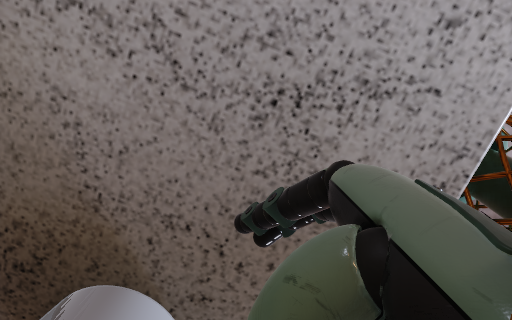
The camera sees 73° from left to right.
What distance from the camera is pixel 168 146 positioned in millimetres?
257

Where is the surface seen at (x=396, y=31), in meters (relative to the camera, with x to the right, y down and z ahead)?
(0.093, -0.085, 0.227)

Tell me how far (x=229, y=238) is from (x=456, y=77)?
7.96 inches

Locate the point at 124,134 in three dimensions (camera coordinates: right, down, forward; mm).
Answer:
(-98, -19, 256)

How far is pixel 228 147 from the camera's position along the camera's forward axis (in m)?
0.255

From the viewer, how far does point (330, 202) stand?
0.106 m

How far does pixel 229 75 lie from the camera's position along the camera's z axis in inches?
9.46

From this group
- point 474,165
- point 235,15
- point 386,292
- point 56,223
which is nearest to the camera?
point 386,292

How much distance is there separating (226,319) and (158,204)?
0.119m

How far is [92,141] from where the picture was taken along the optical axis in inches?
10.20

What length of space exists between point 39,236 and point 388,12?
316mm

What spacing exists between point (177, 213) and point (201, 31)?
0.138 meters

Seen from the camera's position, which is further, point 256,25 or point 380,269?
point 256,25

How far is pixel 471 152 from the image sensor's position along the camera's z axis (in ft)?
0.810

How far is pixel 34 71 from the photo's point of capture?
246 mm

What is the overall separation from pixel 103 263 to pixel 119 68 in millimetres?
162

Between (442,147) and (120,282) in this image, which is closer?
(442,147)

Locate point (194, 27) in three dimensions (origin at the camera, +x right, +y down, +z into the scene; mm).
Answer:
(-42, -90, 232)

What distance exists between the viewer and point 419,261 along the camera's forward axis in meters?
0.063

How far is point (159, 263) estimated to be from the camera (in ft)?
0.940

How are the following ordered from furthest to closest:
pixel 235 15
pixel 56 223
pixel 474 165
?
pixel 56 223 → pixel 474 165 → pixel 235 15

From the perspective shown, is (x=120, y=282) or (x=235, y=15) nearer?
(x=235, y=15)
